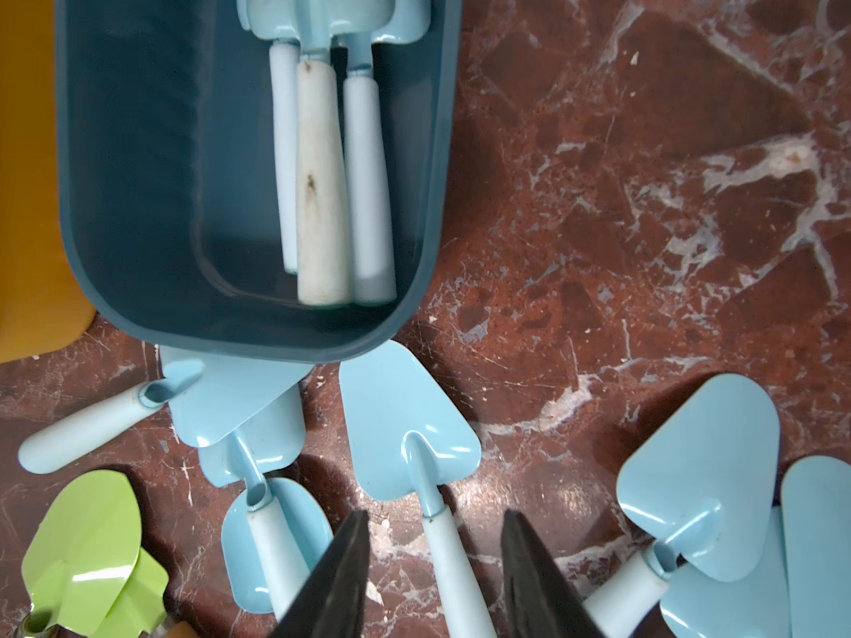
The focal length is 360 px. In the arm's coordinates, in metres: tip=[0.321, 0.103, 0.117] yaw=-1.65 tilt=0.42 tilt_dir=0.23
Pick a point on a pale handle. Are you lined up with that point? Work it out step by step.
Pale handle: at (322, 207)
Spot straight below the gripper: (463, 402)
Offset right in the picture ≈ -0.063 m
Offset up in the picture ≈ 0.094 m
Picture right, in the arm's axes = (cos(yaw), sin(yaw)) = (cos(-1.65), sin(-1.65)) = (-0.079, -0.997)
Picture up, in the arm's axes = (-sin(yaw), cos(yaw)) = (0.997, -0.079)
Move = offset right × picture right + offset up × picture up = -0.063 × (-0.079, -0.997) + 0.094 × (0.997, -0.079) = (0.099, 0.055) m
Target = tip + move = (0.321, 0.103) + (0.099, 0.055) = (0.420, 0.158) m
Distance to move = √(0.099² + 0.055²) = 0.113 m
Lined up (within 0.02 m)? 0.113 ≥ 0.02, so no
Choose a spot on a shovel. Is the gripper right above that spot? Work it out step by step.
Shovel: at (694, 488)
Spot straight below the gripper: (463, 402)
Offset right in the picture ≈ 0.115 m
Offset up in the picture ≈ -0.029 m
Picture right, in the arm's axes = (cos(yaw), sin(yaw)) = (cos(-1.65), sin(-1.65)) = (-0.079, -0.997)
Picture up, in the arm's axes = (-sin(yaw), cos(yaw)) = (0.997, -0.079)
Move = offset right × picture right + offset up × picture up = 0.115 × (-0.079, -0.997) + (-0.029) × (0.997, -0.079) = (-0.038, -0.112) m
Target = tip + move = (0.321, 0.103) + (-0.038, -0.112) = (0.283, -0.009) m
Distance to move = √((-0.038)² + (-0.112)²) = 0.118 m
Lined up (within 0.02 m)? 0.118 ≥ 0.02, so no
